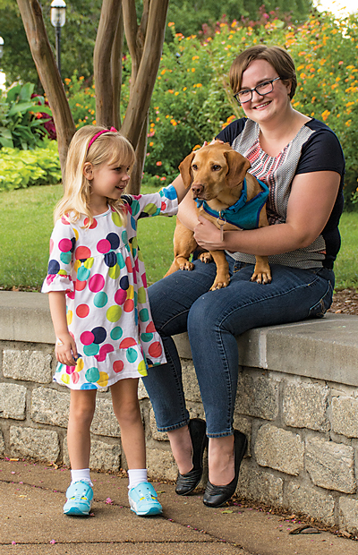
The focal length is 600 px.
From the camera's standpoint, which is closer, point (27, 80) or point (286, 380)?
point (286, 380)

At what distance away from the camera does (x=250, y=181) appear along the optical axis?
2586mm

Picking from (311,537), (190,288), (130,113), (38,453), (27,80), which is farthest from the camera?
(27,80)

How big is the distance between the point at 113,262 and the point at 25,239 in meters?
4.53

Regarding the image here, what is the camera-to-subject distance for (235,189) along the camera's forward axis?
2.60 meters

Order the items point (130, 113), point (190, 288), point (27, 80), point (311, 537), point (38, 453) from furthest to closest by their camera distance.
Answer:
point (27, 80), point (130, 113), point (38, 453), point (190, 288), point (311, 537)

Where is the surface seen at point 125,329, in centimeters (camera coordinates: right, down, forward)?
(-21, 21, 241)

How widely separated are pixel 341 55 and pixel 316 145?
276 inches

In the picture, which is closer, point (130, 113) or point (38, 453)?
point (38, 453)

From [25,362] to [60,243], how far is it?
1.01 m

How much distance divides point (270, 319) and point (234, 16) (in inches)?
1062

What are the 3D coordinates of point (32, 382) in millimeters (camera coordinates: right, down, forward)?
(-758, 545, 3105)

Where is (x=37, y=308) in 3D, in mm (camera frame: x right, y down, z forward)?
(-697, 152, 2945)

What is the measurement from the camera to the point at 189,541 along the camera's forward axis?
2209 millimetres

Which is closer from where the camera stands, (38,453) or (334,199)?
(334,199)

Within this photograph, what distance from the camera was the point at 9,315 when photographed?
3.03m

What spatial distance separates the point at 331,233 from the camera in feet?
8.67

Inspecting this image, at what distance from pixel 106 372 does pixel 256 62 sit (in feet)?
4.81

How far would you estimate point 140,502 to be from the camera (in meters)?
2.41

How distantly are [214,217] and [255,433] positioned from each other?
958 millimetres

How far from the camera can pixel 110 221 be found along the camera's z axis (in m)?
2.43

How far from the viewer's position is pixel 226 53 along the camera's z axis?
10016 millimetres

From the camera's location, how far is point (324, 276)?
2.65 metres
